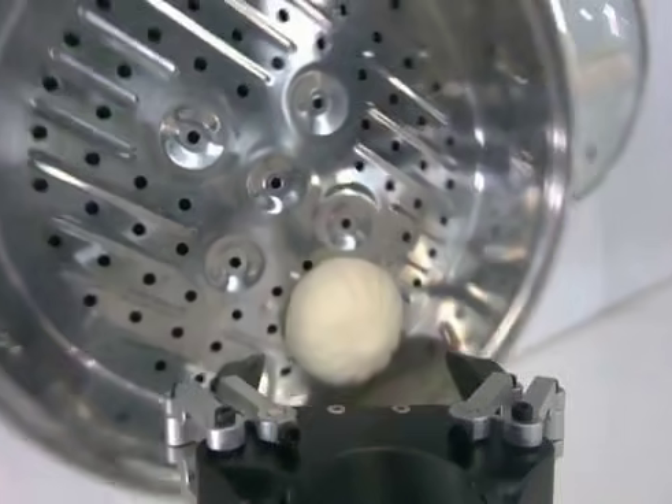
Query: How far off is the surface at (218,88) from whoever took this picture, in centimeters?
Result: 24.2 centimeters.
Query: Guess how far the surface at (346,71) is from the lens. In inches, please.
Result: 10.4 inches.
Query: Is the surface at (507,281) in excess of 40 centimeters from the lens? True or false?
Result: False.
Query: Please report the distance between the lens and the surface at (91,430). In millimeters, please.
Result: 199 millimeters.
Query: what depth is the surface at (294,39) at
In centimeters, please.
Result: 25.1 centimeters.
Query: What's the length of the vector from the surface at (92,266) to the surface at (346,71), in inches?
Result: 7.0 inches.
